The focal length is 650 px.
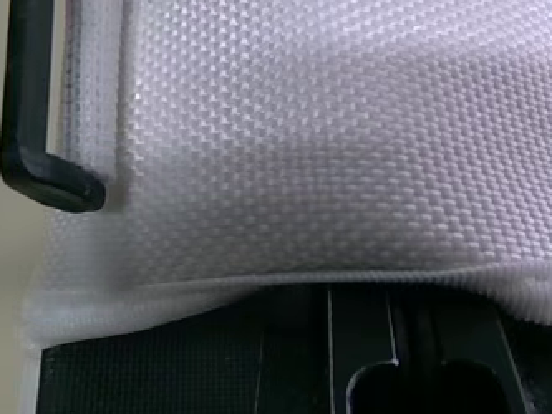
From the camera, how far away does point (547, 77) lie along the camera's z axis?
0.079 meters

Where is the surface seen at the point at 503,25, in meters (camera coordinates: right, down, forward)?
(0.029, -0.023, 0.079)

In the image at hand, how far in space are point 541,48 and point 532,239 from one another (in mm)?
26

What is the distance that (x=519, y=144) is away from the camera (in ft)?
0.245

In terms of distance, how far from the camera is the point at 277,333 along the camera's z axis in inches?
2.83

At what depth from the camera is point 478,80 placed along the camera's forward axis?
0.076 meters

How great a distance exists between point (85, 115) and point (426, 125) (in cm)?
4.0

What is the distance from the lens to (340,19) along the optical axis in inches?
3.02

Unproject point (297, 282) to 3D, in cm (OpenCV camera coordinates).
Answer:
(0.2, 0.8, 7.3)

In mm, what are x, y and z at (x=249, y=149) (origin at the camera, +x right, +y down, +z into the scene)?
(-3, -7, 76)

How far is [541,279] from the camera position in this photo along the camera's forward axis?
0.226ft

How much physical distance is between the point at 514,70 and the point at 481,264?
1.02 inches

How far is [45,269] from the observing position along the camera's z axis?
0.284ft

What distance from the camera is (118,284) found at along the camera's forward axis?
82mm

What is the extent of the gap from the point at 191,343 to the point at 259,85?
0.035 m

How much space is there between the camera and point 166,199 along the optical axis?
78 mm

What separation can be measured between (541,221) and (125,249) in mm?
49

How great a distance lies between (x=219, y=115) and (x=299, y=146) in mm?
11
